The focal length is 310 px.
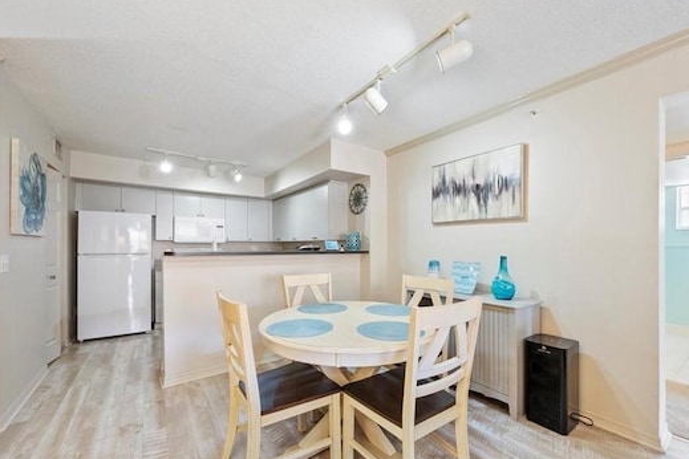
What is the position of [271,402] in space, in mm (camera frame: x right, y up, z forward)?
(-335, -808, 1388)

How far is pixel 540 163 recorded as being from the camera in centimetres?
228

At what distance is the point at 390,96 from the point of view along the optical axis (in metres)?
2.41

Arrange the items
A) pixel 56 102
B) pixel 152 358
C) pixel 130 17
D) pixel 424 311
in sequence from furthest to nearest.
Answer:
pixel 152 358 → pixel 56 102 → pixel 130 17 → pixel 424 311

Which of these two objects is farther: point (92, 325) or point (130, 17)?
point (92, 325)

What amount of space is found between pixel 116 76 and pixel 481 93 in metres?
2.56

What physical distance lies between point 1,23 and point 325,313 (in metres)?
2.33

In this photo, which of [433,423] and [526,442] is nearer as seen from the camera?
[433,423]

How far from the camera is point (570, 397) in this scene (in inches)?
74.8

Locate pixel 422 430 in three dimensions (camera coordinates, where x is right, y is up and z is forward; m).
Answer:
(0.34, -0.86, 1.26)

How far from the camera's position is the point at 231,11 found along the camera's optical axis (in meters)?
1.58

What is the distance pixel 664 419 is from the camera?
171cm

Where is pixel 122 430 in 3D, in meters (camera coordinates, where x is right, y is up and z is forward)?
(-1.38, -1.26, 1.87)

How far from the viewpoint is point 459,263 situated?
2708 mm

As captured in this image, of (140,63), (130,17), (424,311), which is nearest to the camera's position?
(424,311)

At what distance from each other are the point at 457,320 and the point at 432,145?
227cm

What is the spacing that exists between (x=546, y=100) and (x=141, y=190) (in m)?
4.83

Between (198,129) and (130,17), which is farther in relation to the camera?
(198,129)

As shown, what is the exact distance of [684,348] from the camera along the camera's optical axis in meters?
3.21

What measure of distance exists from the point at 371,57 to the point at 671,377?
140 inches

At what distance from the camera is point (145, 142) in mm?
3510

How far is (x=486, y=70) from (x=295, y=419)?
2.61m

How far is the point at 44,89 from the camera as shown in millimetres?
2386
